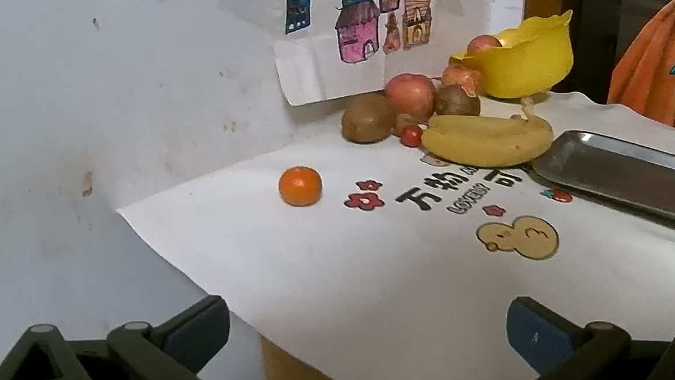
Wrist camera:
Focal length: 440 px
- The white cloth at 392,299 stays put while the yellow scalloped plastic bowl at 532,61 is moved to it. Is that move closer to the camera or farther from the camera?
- Closer.
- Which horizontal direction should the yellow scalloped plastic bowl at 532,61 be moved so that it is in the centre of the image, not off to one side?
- Left.
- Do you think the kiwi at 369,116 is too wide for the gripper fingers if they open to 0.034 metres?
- Yes.
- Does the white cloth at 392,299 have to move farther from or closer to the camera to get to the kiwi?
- Farther.
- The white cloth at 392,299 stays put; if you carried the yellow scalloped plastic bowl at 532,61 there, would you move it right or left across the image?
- Left.
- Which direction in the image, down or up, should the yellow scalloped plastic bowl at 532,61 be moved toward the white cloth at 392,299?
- Down.
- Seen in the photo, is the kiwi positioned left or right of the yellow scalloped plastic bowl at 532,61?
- Left.
